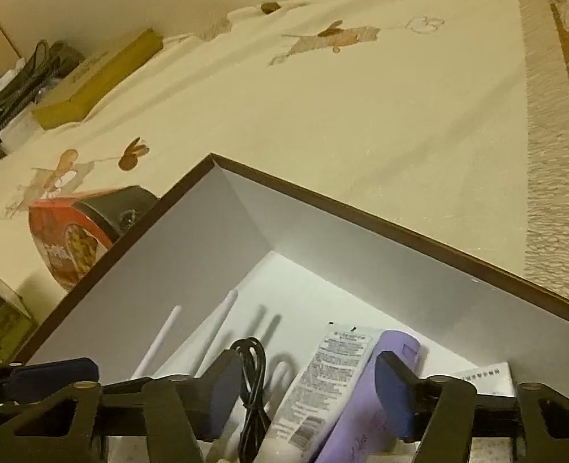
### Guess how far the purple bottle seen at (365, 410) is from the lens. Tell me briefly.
I'd estimate 232 millimeters.

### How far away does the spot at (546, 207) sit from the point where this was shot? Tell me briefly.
It's roughly 304 millimeters from the lens.

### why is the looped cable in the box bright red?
it isn't red, it's black

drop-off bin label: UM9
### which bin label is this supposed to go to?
it should go to the bin labelled UM9.

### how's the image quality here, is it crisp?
it's a bit soft and grainy, though the main things are still easy to make out.

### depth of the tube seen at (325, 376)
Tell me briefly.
268 millimeters from the camera.

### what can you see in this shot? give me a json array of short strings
["white box with a dark rim", "purple cylindrical item", "white item with printed text", "black cable", "thin white sticks or cords", "black gripper fingers", "cream patterned cloth", "red and dark package", "yellow block"]

